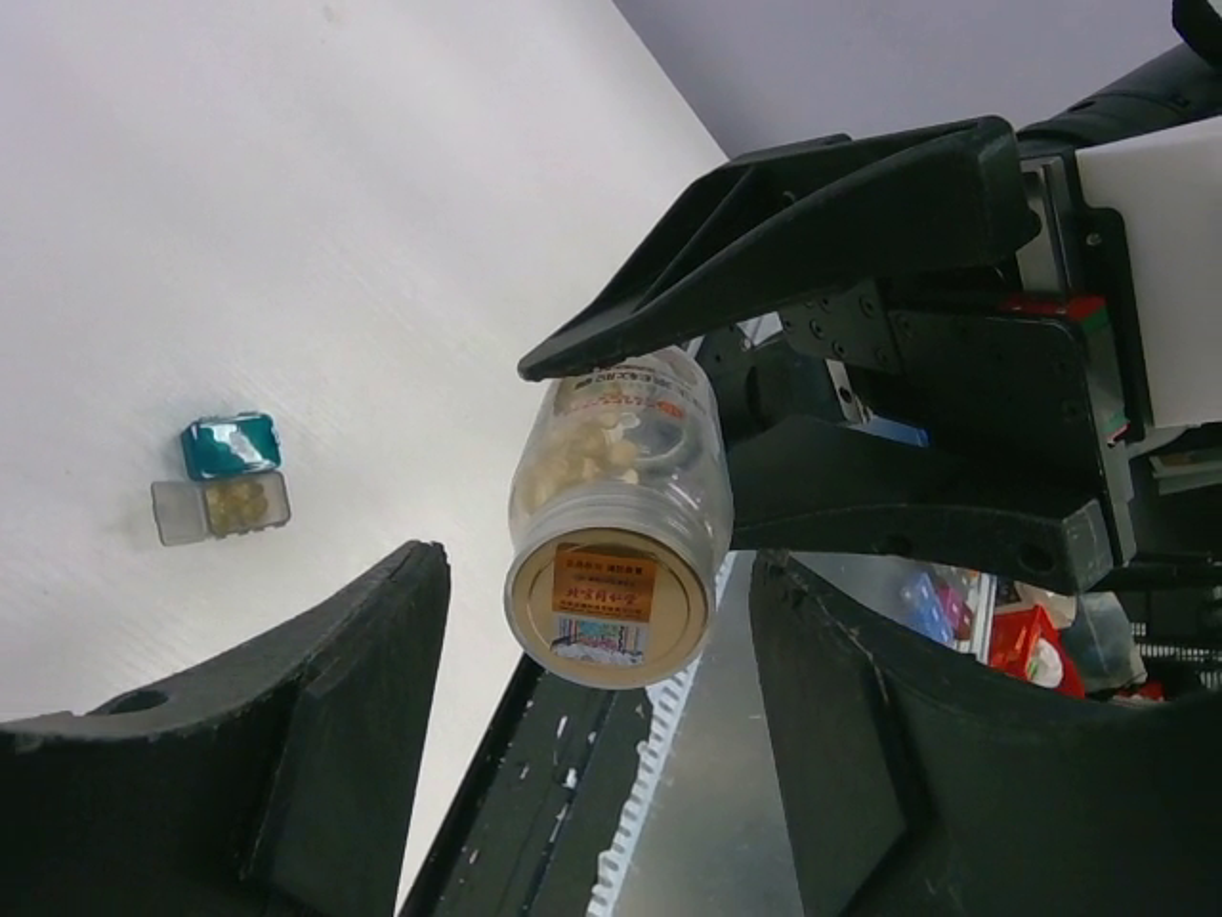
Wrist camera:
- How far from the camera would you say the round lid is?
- roughly 13.9 cm
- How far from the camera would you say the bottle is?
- roughly 13.6 cm
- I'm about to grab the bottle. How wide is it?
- roughly 4.8 cm
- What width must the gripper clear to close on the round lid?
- roughly 3.7 cm
